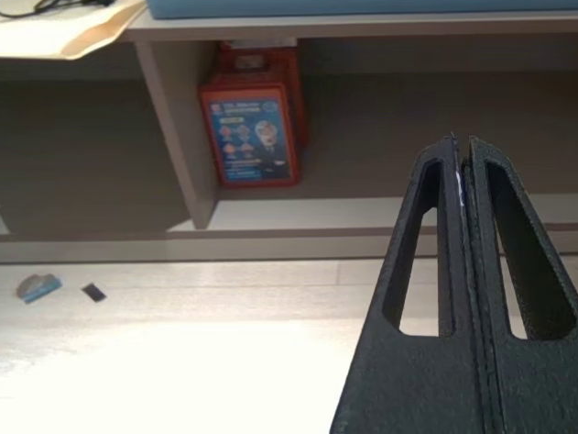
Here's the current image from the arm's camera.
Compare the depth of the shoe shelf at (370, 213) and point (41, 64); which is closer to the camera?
The shoe shelf at (370, 213)
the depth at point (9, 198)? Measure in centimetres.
Approx. 114.9 centimeters
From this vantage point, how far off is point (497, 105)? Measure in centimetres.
Approx. 115.1 centimeters
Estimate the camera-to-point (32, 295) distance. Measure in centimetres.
Approx. 106.7 centimeters
